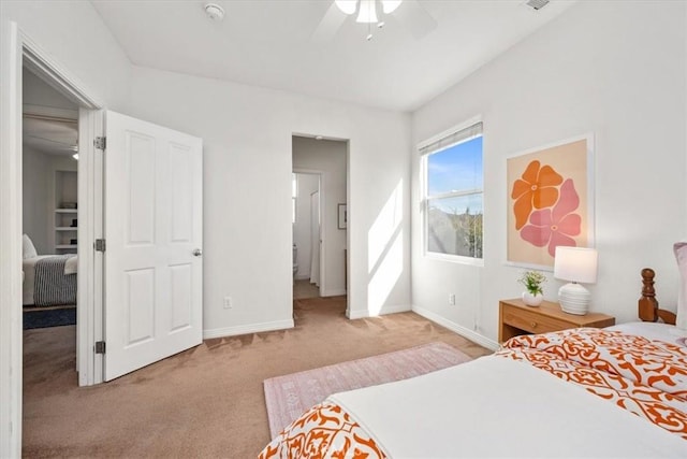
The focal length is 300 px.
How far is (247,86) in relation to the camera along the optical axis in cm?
326

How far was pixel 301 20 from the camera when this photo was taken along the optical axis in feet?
7.43

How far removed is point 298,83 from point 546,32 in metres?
2.27

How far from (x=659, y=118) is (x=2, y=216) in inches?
134

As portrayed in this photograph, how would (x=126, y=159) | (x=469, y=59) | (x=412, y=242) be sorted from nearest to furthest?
(x=126, y=159) < (x=469, y=59) < (x=412, y=242)

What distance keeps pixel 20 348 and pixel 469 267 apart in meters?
3.33

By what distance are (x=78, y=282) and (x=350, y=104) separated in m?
3.23

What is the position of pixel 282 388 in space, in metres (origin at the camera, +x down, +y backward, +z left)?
(1.13, -2.11, 0.43)

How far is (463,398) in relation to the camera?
851 mm

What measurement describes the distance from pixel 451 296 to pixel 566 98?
2.10 metres

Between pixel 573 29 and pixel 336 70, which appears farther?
pixel 336 70

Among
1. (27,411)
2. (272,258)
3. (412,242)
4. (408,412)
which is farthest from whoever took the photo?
(412,242)

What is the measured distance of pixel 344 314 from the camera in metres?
3.96

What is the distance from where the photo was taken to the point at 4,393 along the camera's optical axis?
4.27ft

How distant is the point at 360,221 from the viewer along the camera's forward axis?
12.4 ft

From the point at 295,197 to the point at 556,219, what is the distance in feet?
17.7

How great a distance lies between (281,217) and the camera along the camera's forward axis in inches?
134

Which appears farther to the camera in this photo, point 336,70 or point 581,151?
point 336,70

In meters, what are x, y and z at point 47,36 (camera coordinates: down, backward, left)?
(-1.07, -1.64, 1.64)

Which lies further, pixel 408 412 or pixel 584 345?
pixel 584 345

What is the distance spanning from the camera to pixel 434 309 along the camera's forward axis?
360 centimetres

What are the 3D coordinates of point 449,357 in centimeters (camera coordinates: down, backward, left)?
(112, -260, -93)

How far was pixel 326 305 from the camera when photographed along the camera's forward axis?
4410 mm
